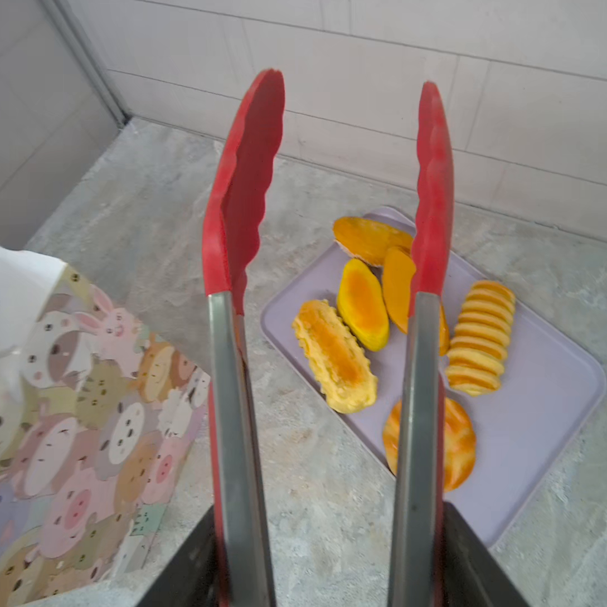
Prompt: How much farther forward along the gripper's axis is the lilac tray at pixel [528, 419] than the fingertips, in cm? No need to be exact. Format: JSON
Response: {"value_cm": 28}

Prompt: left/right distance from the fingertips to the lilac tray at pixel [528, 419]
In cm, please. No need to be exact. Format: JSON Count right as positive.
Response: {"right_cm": 24}

